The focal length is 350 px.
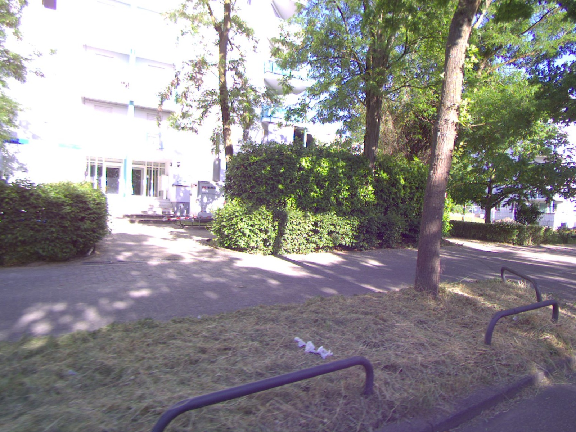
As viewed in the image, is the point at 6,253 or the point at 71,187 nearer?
the point at 6,253

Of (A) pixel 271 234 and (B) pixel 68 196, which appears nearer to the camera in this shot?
(B) pixel 68 196

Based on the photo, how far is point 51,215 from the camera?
21.2ft

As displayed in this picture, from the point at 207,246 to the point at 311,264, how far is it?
3228 mm

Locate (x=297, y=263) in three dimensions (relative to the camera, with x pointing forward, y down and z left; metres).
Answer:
(7.98, 1.03, -0.21)

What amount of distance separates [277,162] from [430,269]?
20.1 ft

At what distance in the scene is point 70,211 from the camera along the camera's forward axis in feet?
22.0

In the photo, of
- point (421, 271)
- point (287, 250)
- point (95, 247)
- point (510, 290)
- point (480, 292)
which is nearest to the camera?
point (421, 271)

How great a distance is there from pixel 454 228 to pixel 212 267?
16.0 m

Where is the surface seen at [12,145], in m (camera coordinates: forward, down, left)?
(12.04, -2.36, 9.55)

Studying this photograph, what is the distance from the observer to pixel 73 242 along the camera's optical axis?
719cm

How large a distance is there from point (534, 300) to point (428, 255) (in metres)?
1.84

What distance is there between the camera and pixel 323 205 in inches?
420

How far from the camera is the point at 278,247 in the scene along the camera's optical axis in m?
9.53

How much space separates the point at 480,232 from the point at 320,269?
13.9 metres

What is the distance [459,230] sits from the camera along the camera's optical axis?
19.0 metres

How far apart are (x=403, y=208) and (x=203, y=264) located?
26.2ft

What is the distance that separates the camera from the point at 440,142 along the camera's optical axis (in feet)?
16.1

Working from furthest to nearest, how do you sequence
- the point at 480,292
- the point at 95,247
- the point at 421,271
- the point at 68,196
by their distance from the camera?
the point at 95,247
the point at 68,196
the point at 480,292
the point at 421,271

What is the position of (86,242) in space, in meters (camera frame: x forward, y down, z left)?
(8.23, 0.60, 4.75)

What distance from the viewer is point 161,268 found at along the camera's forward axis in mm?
6829

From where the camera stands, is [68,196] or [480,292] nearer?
[480,292]

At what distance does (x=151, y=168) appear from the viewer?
77.2 ft
